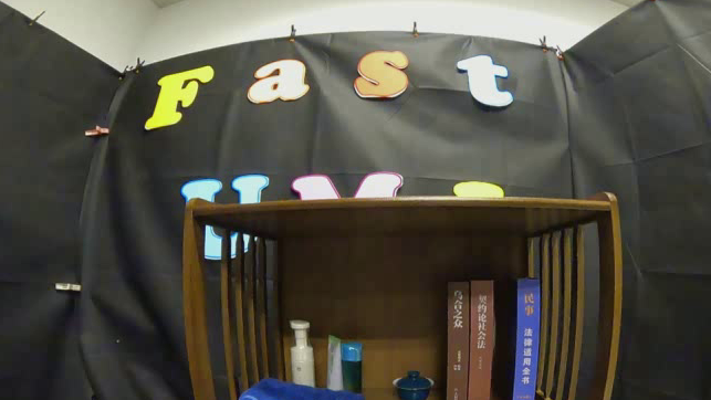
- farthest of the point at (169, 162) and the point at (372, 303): point at (169, 162)
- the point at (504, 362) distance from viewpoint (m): 0.58
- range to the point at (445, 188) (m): 1.16
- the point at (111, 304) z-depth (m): 1.06
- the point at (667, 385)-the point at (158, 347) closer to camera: point at (667, 385)
